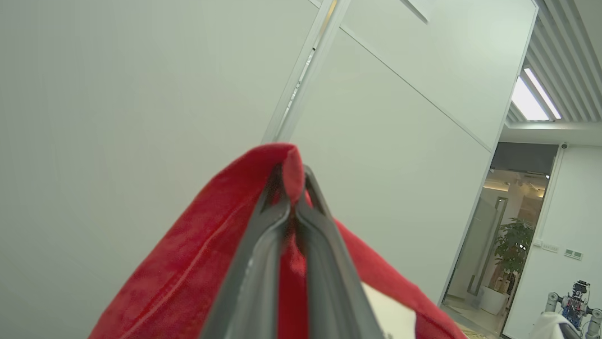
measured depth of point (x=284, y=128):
0.753m.
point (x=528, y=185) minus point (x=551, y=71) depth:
1.156m.
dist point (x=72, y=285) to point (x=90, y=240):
0.102m.
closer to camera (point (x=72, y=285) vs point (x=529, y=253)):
Point (x=72, y=285).
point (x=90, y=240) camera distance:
0.547m.
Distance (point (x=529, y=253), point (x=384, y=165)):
3.461m.
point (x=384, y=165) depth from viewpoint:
0.961m.
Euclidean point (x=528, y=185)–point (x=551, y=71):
1.715m.
